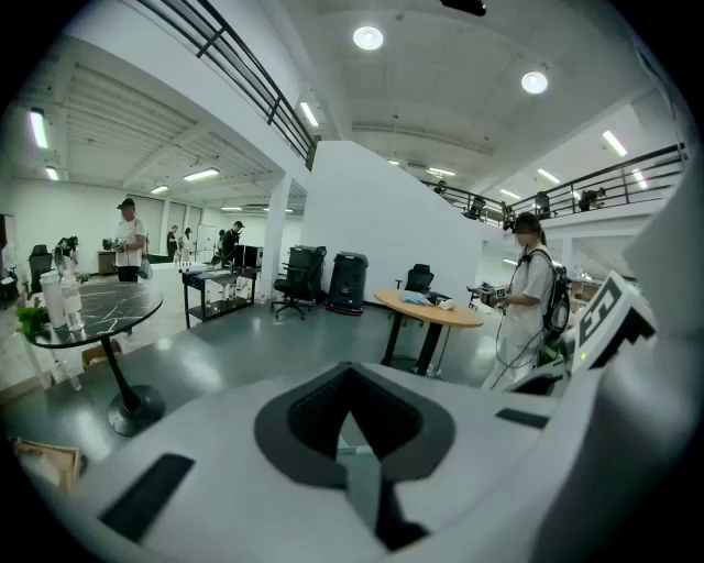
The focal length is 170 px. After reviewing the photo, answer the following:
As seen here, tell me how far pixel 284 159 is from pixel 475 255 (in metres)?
4.376

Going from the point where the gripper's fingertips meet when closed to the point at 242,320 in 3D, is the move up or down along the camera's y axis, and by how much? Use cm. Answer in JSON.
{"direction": "down", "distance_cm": 45.4}

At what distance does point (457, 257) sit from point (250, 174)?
4.984 metres

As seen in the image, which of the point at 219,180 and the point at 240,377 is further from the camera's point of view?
the point at 219,180

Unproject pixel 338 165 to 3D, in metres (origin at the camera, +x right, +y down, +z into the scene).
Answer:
(-0.309, -2.544, 3.183)

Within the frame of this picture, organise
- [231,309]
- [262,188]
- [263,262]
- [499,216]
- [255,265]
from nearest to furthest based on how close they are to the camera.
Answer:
1. [231,309]
2. [263,262]
3. [255,265]
4. [262,188]
5. [499,216]

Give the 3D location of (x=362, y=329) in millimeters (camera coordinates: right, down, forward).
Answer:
(148, 707, 2397)

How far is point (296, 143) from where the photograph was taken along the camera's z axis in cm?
274.6

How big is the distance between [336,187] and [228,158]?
7.237 feet

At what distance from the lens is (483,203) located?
4.120m

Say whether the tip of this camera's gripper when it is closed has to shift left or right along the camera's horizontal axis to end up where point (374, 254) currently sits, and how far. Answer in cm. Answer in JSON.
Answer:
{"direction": "right", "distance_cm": 45.6}

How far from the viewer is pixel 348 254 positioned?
2842 millimetres

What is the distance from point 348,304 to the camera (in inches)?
116.25

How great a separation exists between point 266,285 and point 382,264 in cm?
229.5

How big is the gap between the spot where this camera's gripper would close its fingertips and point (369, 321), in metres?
2.726

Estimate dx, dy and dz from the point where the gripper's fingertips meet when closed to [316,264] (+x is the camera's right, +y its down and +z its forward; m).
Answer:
(-0.537, -0.307, 2.275)

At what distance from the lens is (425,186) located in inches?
123.06

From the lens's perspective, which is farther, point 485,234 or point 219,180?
point 485,234

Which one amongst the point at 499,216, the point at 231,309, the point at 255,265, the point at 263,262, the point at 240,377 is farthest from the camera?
the point at 499,216

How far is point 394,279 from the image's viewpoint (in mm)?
3498

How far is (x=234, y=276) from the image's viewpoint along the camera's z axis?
6.564 ft

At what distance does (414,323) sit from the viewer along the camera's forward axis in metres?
3.082

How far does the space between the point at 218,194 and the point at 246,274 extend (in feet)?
12.721

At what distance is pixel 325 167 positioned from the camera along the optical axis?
3227 millimetres

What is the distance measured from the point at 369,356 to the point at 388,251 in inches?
90.88

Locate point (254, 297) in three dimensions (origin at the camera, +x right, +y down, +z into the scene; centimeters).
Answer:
(-171.2, 27.6, 265.8)

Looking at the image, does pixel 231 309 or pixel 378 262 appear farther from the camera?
pixel 378 262
